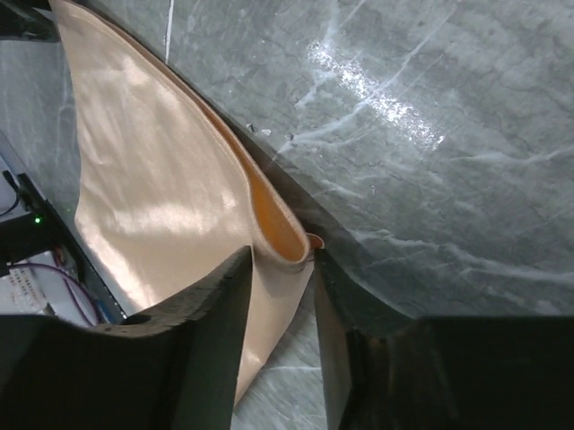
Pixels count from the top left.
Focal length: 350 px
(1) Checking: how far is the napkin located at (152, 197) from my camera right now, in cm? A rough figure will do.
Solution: Roughly 25 cm
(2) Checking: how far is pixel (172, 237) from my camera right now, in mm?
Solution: Roughly 247 mm
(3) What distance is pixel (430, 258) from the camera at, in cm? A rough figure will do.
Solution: Roughly 12 cm
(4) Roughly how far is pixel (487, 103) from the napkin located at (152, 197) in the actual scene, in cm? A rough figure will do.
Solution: Roughly 22 cm
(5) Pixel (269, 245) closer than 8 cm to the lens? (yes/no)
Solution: No
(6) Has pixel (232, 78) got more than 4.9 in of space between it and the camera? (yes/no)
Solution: Yes
